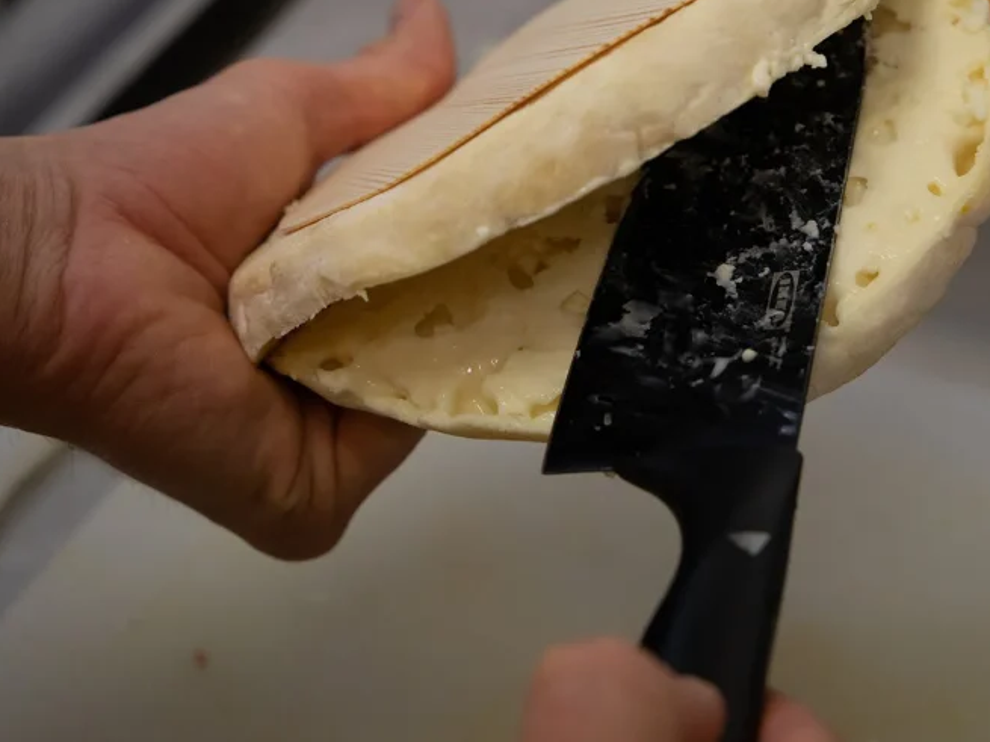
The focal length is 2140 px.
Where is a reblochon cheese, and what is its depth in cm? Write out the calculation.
Pixel: (556, 254)
Endpoints: (309, 384), (989, 26)
Span in the image = sqrt((989 - 309)^2 + (384 - 26)^2) = 768 px
Actual span ≈ 13.0 cm
Depth = focal length * actual span / span in the image = 2140 * 13.0 / 768 = 36.2 cm
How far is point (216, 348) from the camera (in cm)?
37.2
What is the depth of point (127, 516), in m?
0.44
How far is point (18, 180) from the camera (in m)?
0.37
